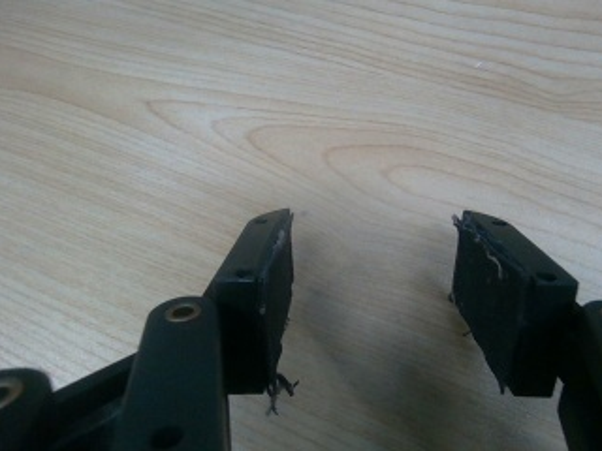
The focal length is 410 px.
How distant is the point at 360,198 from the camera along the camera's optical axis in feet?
0.430

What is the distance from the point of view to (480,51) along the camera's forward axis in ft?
0.520

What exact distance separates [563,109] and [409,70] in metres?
0.058

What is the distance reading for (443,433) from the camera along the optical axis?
9.5 cm

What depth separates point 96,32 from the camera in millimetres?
192

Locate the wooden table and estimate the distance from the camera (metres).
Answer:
[313, 96], 0.157 metres

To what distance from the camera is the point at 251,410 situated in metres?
0.103

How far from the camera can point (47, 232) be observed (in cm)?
14.0

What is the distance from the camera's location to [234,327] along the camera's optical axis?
0.071 meters

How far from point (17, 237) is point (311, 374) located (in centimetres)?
10.7

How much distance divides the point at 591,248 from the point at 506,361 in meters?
0.065

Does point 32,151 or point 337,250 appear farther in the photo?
point 32,151

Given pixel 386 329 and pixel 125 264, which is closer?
pixel 386 329

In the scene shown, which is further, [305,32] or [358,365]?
[305,32]

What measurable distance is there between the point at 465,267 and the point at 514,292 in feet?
0.064

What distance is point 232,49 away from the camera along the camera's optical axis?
177 mm

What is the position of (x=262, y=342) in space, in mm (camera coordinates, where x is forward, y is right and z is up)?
(71, -6, -20)

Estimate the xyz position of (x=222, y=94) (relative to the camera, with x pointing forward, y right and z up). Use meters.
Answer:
(0.163, -0.030, 0.051)
